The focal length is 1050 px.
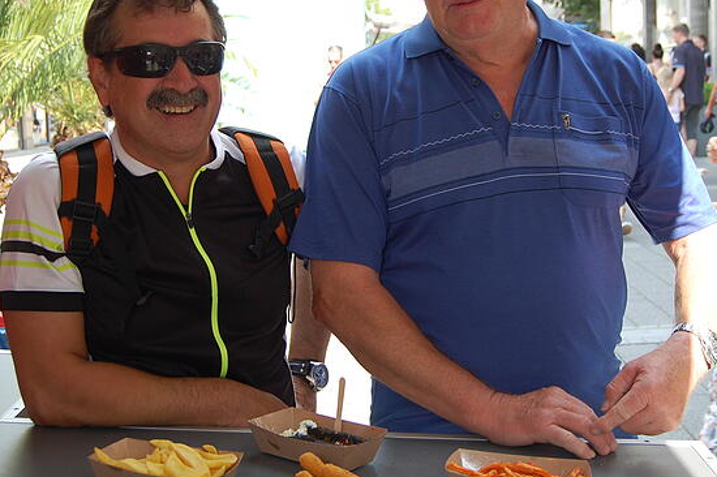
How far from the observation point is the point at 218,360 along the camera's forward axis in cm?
261

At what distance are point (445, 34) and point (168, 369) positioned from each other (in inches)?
42.0

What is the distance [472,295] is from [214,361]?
66cm

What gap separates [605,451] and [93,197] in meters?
1.31

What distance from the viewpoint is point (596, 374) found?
2541 mm

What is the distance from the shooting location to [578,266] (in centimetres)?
249

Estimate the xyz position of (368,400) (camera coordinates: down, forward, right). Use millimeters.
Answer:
(887, 5783, 54)

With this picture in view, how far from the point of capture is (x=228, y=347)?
2.63m

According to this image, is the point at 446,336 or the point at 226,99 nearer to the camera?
the point at 446,336

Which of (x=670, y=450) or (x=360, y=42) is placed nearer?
(x=670, y=450)

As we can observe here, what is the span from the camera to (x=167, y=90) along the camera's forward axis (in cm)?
262

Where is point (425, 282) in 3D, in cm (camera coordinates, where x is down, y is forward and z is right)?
(10, 250, 16)

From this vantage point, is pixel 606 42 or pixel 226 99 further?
pixel 226 99

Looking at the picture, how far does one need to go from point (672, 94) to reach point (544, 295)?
14.6 meters

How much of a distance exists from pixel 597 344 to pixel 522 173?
1.49 feet

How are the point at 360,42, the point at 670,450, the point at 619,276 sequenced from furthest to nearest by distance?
the point at 360,42 → the point at 619,276 → the point at 670,450

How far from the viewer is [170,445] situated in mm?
2069

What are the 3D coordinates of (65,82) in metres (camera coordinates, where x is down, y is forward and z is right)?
(-1.49, 10.07, -2.79)

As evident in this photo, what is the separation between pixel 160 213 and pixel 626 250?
843cm

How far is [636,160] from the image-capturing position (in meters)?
2.66

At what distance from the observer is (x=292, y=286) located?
2.95 m

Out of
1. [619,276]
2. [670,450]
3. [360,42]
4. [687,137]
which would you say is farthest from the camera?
[687,137]

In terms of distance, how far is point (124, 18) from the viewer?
2.62 meters
